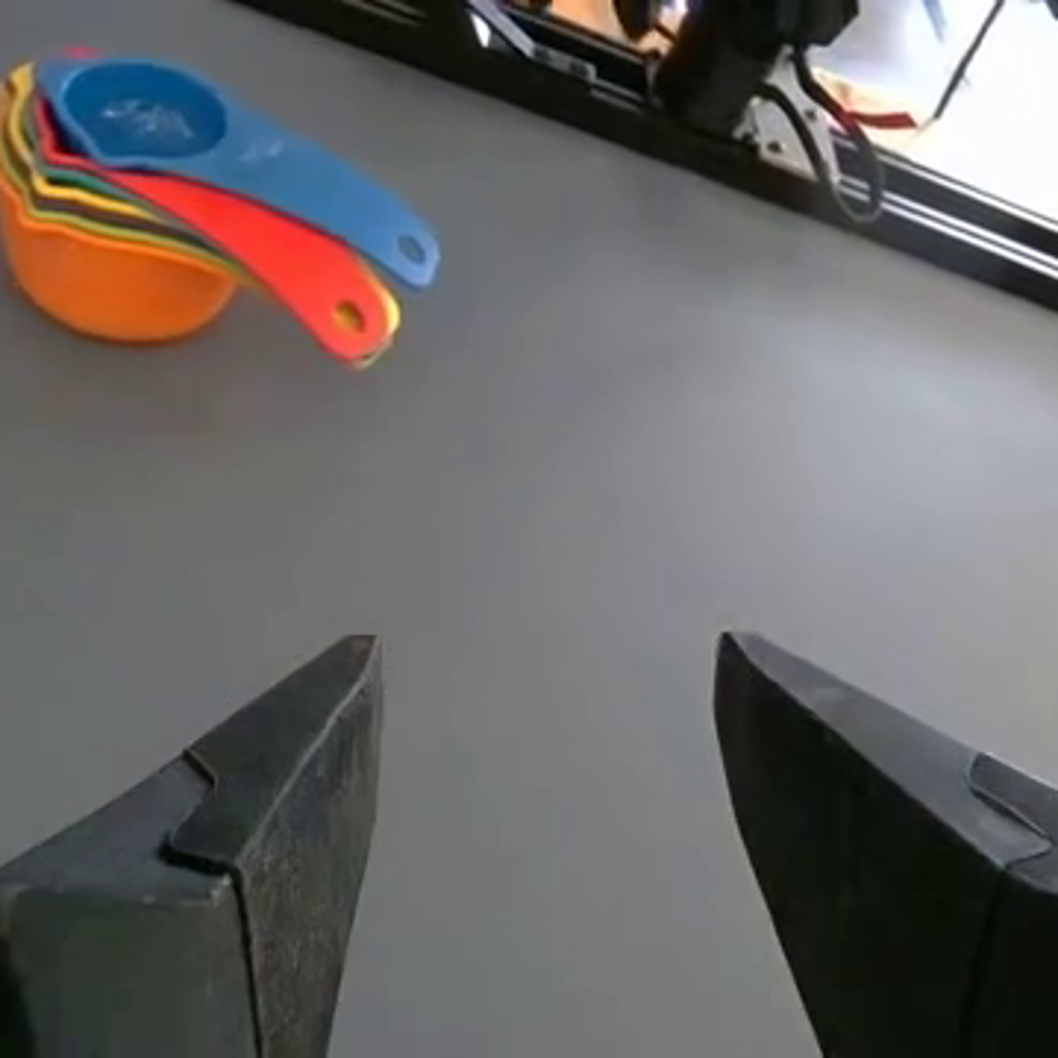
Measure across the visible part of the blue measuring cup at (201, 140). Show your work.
Physical span ≈ 12.7 cm
Edge pixels: (39, 77), (431, 230)
Span in the image = √((431 − 39)² + (230 − 77)²) = 421 px
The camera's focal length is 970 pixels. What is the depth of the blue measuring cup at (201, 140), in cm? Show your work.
Depth = focal length × physical span ÷ span in the image = 970 × 12.7 ÷ 421 = 29.3 cm
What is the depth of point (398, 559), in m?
0.32
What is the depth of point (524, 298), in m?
0.42
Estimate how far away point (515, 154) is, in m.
0.48
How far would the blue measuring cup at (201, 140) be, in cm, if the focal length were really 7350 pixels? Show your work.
Depth = focal length × physical span ÷ span in the image = 7350 × 12.7 ÷ 421 = 221.7 cm
